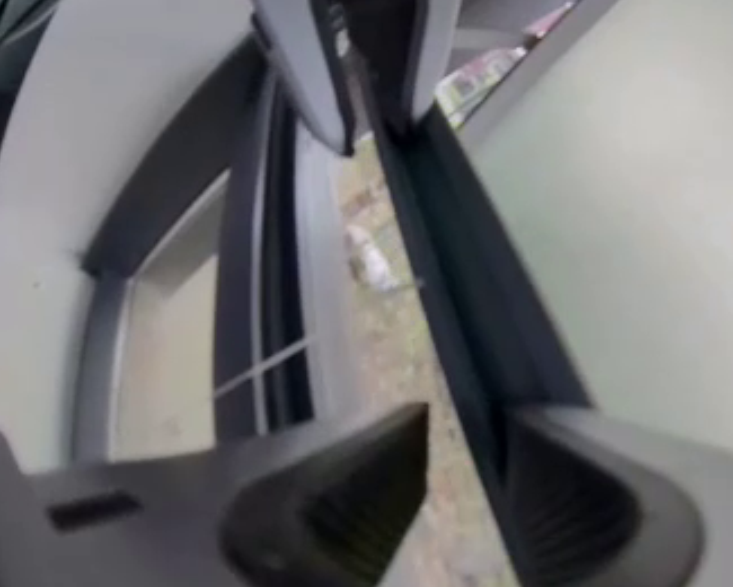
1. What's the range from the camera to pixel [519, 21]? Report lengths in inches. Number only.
15.1
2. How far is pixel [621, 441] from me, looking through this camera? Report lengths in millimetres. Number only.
67
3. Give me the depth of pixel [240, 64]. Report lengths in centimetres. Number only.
42.2
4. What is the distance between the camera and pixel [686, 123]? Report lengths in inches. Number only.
9.5
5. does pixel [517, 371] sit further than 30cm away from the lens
no
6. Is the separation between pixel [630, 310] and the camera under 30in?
yes
